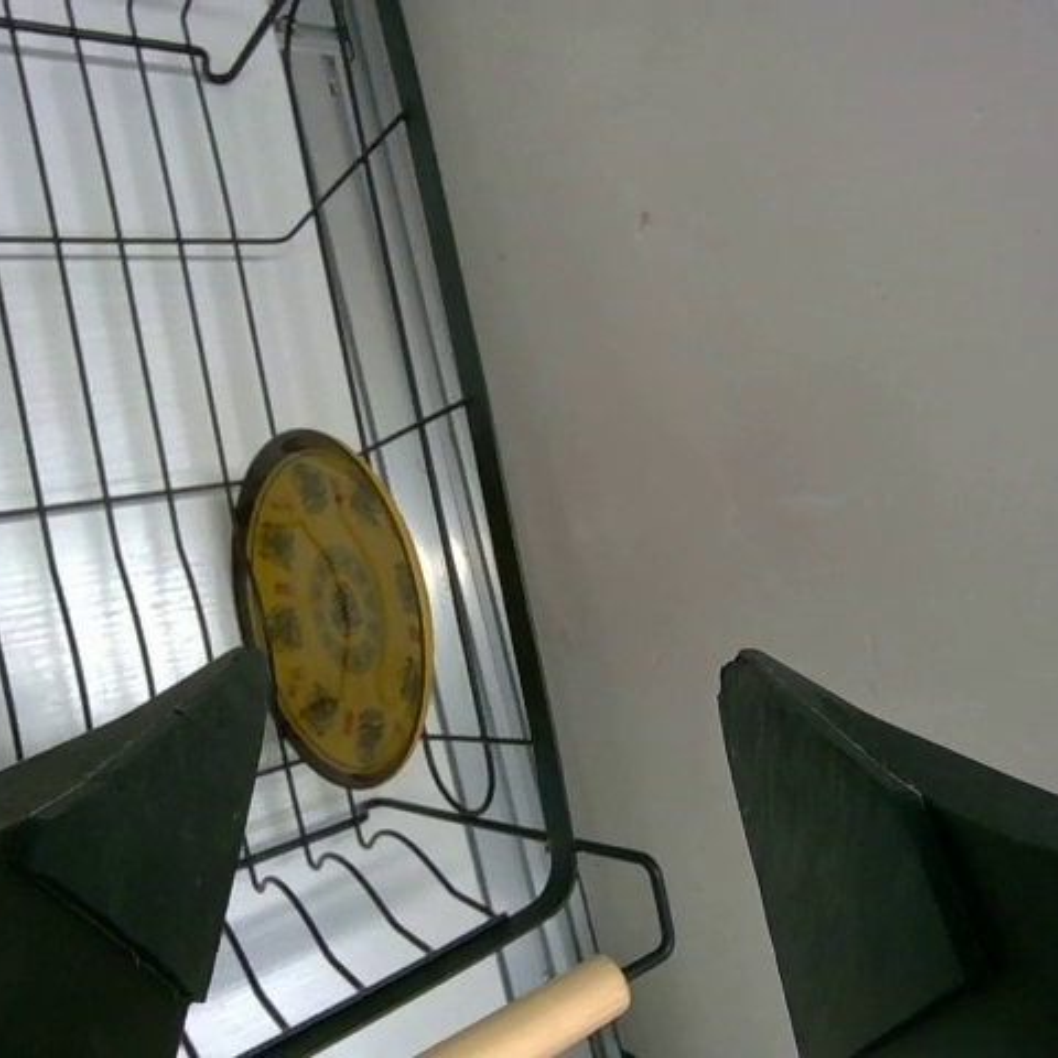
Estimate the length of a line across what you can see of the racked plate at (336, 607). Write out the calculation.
Actual span ≈ 14.7 cm
Edge pixels: (290, 433), (378, 786)
Span in the image = sqrt((378 - 290)^2 + (786 - 433)^2) = 364 px
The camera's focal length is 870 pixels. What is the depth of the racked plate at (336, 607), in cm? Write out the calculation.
Depth = focal length * actual span / span in the image = 870 * 14.7 / 364 = 35.1 cm
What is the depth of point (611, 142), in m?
0.374
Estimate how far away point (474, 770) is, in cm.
46.8
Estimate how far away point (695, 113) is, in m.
0.336
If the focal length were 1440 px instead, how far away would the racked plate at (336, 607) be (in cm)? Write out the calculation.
Depth = focal length * actual span / span in the image = 1440 * 14.7 / 364 = 58.2 cm
